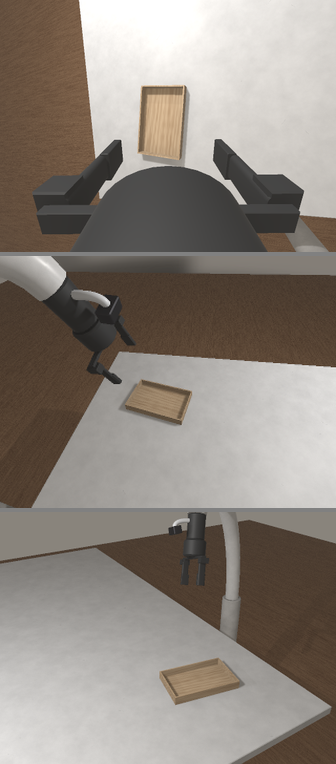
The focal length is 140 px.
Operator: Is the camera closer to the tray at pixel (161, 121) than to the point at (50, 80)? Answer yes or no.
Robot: Yes
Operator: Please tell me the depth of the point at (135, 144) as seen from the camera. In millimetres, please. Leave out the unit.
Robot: 517
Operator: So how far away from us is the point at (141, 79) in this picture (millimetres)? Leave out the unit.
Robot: 501
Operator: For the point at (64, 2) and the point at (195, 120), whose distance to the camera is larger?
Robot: point at (64, 2)
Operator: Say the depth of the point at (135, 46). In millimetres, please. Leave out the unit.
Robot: 505
